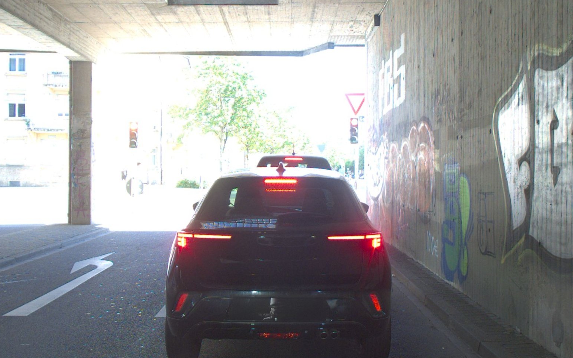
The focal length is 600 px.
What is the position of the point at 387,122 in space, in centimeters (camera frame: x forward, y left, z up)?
(1272, -217, 115)

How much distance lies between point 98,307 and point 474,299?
425 centimetres

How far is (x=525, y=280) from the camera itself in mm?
5414

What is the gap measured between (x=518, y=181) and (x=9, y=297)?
586cm

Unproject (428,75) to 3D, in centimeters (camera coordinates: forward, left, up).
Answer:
(907, -218, 151)

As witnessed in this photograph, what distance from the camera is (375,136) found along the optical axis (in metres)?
14.3

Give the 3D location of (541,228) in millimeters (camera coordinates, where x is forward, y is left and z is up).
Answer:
(5087, -2201, -410)

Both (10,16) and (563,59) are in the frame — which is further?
(10,16)

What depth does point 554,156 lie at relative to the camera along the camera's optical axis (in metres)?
4.87

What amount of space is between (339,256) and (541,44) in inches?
101

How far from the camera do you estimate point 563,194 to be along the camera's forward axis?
467 centimetres

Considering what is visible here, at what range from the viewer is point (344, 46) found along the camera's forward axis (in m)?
16.7

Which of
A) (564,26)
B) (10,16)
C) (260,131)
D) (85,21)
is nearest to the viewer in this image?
(564,26)

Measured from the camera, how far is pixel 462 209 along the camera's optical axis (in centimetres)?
732

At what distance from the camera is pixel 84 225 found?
15.3 metres

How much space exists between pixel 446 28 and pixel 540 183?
3.53 metres

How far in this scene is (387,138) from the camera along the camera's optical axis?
41.1ft

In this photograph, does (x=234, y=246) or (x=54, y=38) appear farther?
(x=54, y=38)

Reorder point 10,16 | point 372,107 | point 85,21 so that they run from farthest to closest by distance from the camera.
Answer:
point 372,107 > point 85,21 > point 10,16

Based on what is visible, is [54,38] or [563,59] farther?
[54,38]

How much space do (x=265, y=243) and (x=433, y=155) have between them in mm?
5214

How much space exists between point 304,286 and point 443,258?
4508mm

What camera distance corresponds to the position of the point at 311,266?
427cm
